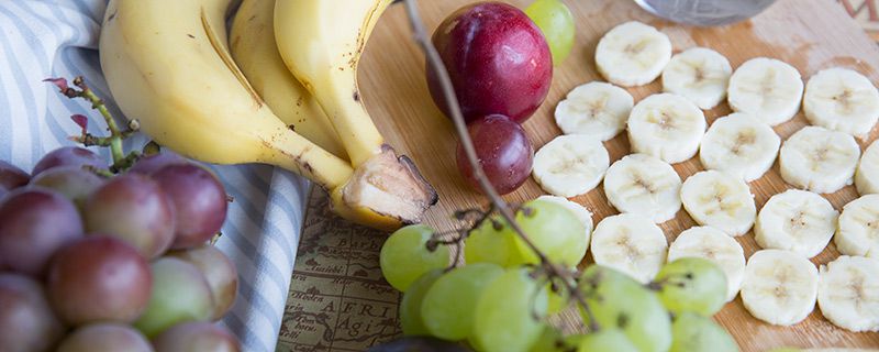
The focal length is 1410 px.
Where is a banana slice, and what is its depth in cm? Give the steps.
Position in the image: (796, 222)
Opposite edges: (754, 227), (835, 220)
Span in pixels = sqrt((835 - 754)^2 + (227 - 220)^2) = 81 px
Actual span ≈ 2.6 cm
Distance from the camera = focal length * actual span / span in pixels = 1410 * 2.6 / 81 = 45.3 cm
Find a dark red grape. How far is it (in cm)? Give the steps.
Position in the image: (99, 282)
Opposite edges: (47, 282), (152, 281)
Span in pixels = sqrt((152 - 47)^2 + (282 - 281)^2) = 105 px
Actual span ≈ 2.5 cm
Distance from the camera = focal length * actual span / span in pixels = 1410 * 2.5 / 105 = 33.6 cm
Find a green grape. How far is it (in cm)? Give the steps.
Position in the image: (456, 299)
Opposite edges: (431, 334), (486, 263)
Span in pixels = sqrt((486 - 431)^2 + (334 - 263)^2) = 90 px
Actual span ≈ 2.4 cm
Distance from the camera = focal length * actual span / span in pixels = 1410 * 2.4 / 90 = 37.6 cm
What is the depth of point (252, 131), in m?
0.433
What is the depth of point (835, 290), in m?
0.436
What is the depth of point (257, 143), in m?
0.435
